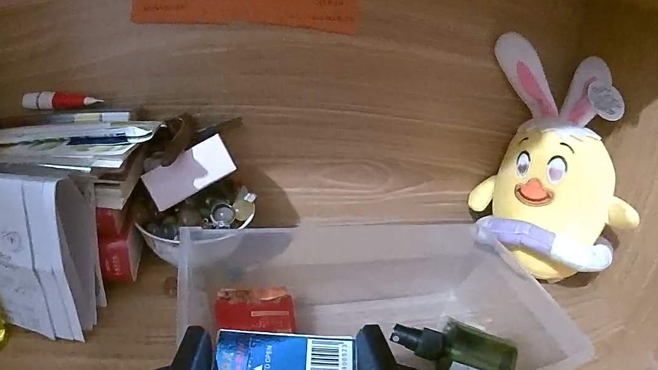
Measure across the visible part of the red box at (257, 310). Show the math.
Real size ≈ 5.6 cm
Edge pixels: (214, 310), (293, 310)
Size in pixels = 293 - 214 = 79 px
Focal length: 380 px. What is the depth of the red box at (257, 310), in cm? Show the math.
Depth = focal length · real size / size in pixels = 380 · 5.6 / 79 = 26.9 cm
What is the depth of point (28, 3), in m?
0.241
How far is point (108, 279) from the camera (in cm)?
29.4
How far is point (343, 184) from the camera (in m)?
0.409
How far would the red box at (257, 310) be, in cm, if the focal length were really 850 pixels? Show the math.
Depth = focal length · real size / size in pixels = 850 · 5.6 / 79 = 60.3 cm
